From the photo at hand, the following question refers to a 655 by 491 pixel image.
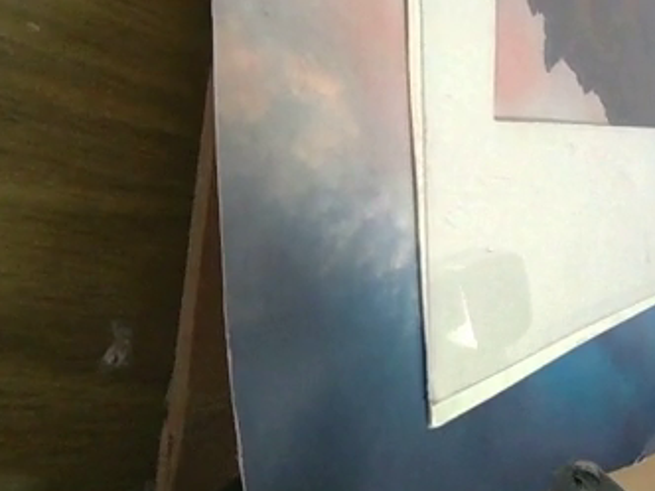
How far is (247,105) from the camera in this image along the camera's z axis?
104mm

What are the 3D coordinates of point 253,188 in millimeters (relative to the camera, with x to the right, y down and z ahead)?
(-10, -8, 105)

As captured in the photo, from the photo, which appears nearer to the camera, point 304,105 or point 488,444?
point 304,105

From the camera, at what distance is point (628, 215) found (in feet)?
0.665

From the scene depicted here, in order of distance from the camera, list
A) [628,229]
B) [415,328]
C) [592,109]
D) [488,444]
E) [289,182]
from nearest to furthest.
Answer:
[289,182], [415,328], [488,444], [592,109], [628,229]

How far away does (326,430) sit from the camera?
0.117 meters

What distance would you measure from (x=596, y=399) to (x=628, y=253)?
41mm

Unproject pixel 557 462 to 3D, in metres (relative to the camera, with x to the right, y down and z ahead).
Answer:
(0.055, 0.052, 0.181)

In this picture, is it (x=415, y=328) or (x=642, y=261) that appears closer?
(x=415, y=328)

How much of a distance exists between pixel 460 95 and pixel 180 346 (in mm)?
69

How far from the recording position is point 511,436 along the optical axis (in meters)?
0.163

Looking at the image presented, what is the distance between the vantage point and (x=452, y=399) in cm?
14.3

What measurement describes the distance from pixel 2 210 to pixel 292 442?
0.167 feet

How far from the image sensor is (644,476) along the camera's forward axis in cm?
22.7

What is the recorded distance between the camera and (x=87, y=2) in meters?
0.090

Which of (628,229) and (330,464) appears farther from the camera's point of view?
(628,229)

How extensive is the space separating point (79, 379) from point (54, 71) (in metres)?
0.034

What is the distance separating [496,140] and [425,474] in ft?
0.211

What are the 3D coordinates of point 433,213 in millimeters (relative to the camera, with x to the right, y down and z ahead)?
(19, -6, 134)

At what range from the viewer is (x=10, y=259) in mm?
85

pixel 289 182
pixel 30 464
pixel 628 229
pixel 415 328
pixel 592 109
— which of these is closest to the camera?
pixel 30 464

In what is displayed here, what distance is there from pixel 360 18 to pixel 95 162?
48 millimetres

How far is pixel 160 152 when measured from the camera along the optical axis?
9.8cm
